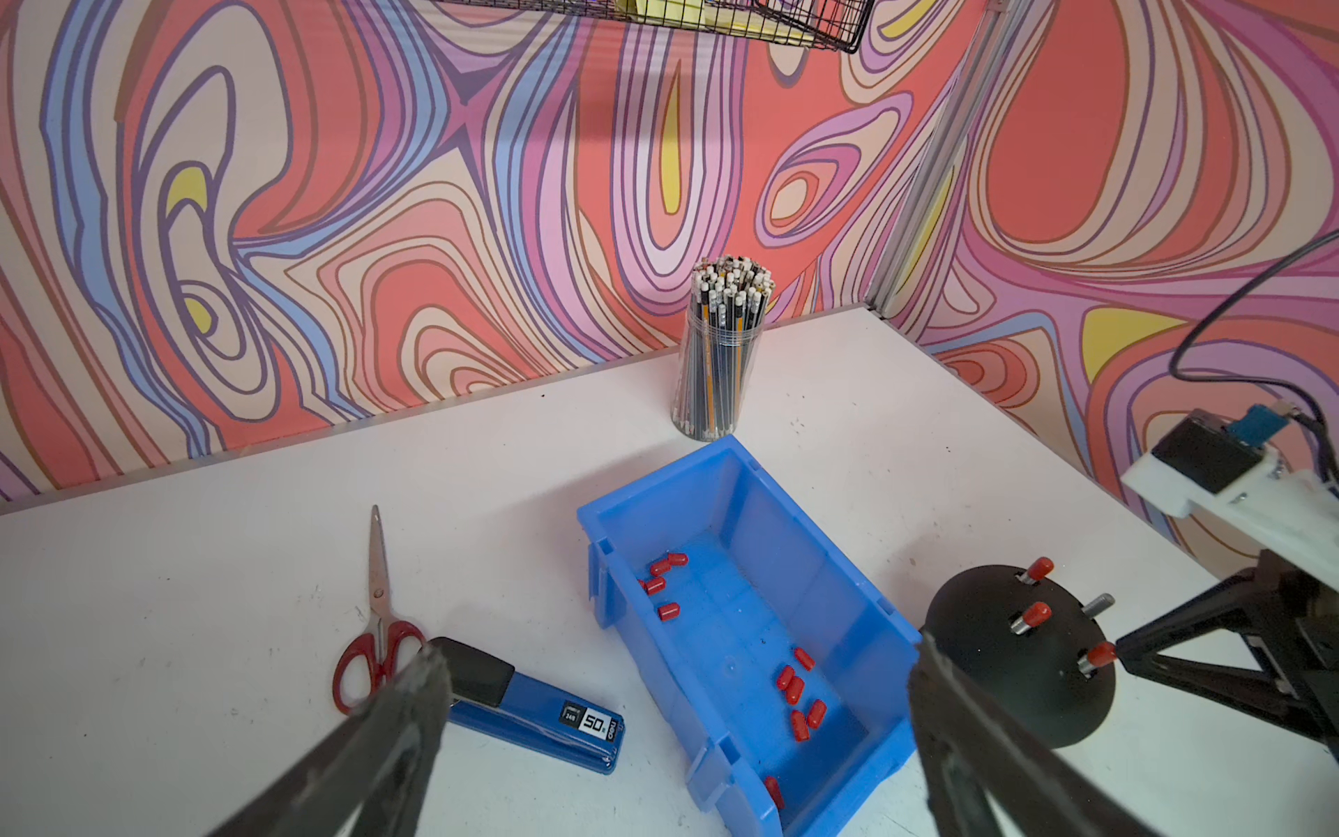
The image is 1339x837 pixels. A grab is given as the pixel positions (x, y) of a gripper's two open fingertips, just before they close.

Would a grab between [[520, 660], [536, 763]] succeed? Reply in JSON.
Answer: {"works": true}

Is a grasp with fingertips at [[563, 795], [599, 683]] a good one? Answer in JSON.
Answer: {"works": false, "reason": "blocked"}

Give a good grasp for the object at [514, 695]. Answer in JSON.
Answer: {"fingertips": [[519, 752], [550, 675]]}

